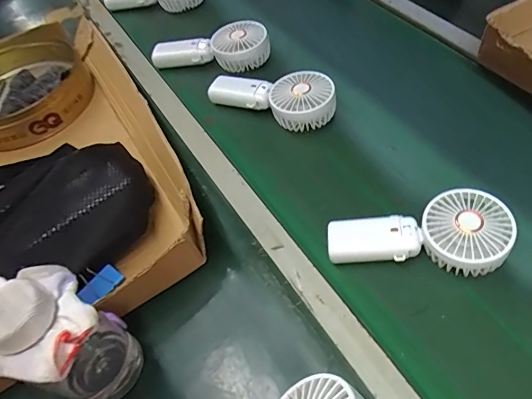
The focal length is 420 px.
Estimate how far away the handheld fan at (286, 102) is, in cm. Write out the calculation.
Opposite edges: (208, 98), (335, 92)
Actual size: about 18.0 cm
Apparent size = sqrt((335 - 208)^2 + (98 - 92)^2) = 127 px
Distance from the camera = focal length * actual size / apparent size = 420 * 18.0 / 127 = 59.5 cm
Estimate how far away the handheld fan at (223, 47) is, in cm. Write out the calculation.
Opposite edges: (154, 66), (268, 36)
Actual size: about 18.7 cm
Apparent size = sqrt((268 - 154)^2 + (66 - 36)^2) = 118 px
Distance from the camera = focal length * actual size / apparent size = 420 * 18.7 / 118 = 66.6 cm
